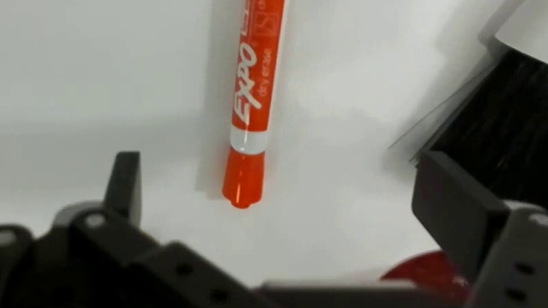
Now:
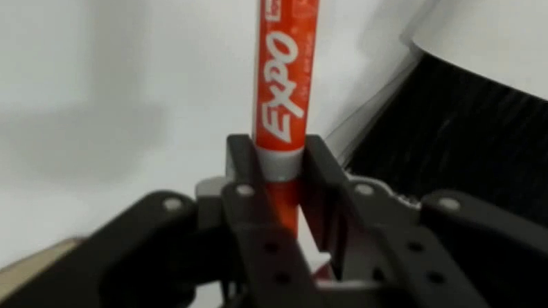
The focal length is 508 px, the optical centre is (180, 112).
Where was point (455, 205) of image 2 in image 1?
on the gripper
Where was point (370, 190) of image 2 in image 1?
on the gripper
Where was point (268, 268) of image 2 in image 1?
on the gripper
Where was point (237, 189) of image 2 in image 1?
on the gripper
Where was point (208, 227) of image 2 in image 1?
on the gripper
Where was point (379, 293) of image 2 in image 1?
on the gripper
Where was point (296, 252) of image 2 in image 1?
on the gripper
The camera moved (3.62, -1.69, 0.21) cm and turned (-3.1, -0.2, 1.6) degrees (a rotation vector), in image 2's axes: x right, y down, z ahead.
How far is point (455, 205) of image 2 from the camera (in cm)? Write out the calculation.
Match in image 1: it moves with the camera, so can't triangulate
Depth ≈ 11.8 cm
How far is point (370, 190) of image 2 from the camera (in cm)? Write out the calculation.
Match in image 1: it moves with the camera, so can't triangulate
Depth ≈ 12.8 cm
